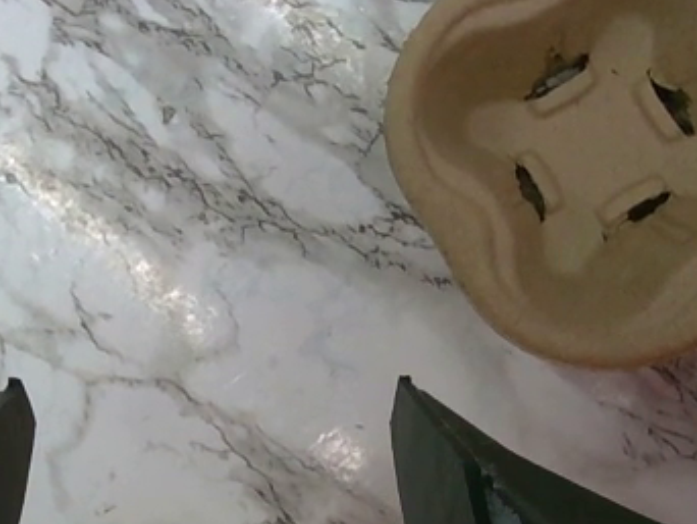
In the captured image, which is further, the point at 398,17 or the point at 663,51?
the point at 398,17

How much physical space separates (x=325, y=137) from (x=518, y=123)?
0.234ft

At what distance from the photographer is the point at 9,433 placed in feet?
0.415

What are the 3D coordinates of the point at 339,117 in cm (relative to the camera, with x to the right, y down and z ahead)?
(-0.4, -5.0, 28.5)

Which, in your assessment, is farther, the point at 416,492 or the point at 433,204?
the point at 433,204

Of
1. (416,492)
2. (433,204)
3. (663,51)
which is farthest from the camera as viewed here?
(663,51)

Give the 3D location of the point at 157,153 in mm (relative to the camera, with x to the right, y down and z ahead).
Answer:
(-71, -40, 295)

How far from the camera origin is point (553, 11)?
0.210m

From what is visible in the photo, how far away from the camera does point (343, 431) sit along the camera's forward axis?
0.292 meters

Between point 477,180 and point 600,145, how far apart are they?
5.3 centimetres

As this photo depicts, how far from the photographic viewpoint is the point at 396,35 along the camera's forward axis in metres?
0.280

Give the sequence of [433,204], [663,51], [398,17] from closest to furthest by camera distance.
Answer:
[433,204] < [663,51] < [398,17]

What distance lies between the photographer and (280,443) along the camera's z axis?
0.296 meters

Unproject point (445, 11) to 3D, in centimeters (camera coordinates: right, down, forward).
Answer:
(2.3, -6.2, 20.6)

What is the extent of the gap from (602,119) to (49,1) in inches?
7.93

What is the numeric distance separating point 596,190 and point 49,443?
8.80 inches

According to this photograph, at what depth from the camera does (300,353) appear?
29.2 cm

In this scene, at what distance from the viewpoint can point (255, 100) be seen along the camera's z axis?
288 millimetres

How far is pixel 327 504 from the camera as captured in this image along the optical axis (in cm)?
29.5

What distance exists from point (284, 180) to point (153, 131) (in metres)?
0.053

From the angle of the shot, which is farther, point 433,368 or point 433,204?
point 433,368

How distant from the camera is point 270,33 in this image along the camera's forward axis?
286 mm

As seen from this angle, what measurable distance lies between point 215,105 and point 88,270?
0.080 m
